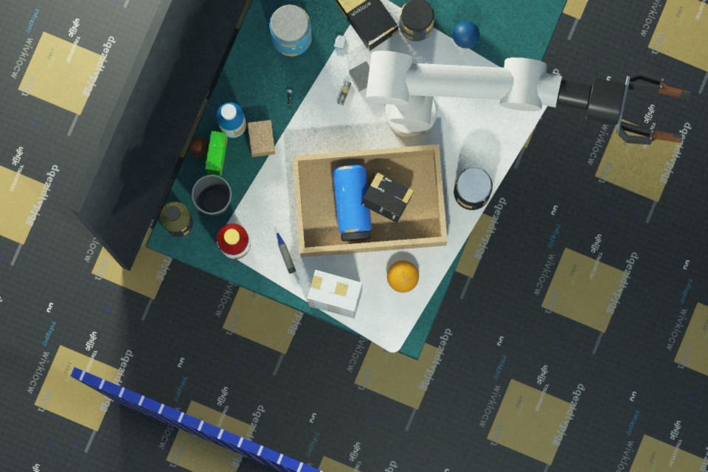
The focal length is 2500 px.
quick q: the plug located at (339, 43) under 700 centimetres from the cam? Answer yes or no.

yes

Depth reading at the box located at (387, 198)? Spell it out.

five hundred seven centimetres

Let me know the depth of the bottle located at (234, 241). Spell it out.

five hundred one centimetres

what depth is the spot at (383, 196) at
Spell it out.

five hundred seven centimetres

